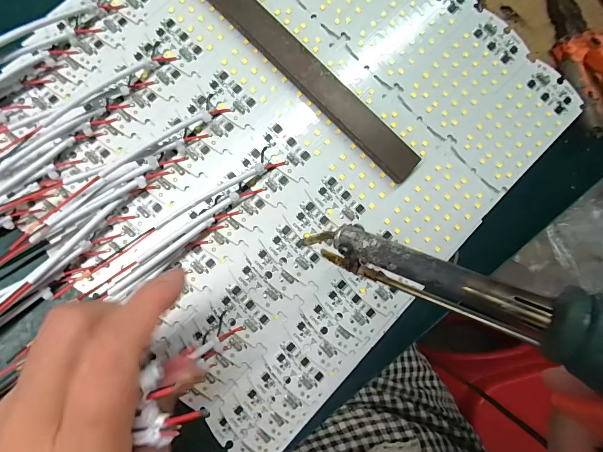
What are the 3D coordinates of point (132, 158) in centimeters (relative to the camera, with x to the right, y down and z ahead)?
(-10.2, -4.1, 20.3)

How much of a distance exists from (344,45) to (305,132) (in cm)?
6.7

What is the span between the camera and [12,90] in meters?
0.214

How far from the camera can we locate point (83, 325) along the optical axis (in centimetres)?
12.3

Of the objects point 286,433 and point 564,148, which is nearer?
point 286,433

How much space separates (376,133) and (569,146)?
0.607 ft

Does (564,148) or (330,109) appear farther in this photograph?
(564,148)

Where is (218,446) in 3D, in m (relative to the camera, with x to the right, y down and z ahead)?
(-0.052, 0.138, 0.220)

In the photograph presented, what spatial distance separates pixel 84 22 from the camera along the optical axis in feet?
0.718

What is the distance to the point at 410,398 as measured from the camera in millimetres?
344

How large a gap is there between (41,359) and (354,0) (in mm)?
261

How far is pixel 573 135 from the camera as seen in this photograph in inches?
11.10

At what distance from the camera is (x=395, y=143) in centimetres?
22.1

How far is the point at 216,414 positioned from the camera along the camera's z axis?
0.221 m

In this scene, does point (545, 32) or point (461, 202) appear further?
point (545, 32)

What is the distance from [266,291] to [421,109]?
6.30 inches

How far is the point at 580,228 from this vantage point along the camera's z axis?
493mm

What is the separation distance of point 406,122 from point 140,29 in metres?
0.187

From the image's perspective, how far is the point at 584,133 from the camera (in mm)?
273

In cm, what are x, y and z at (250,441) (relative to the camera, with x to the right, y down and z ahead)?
(-3.3, 13.5, 22.0)
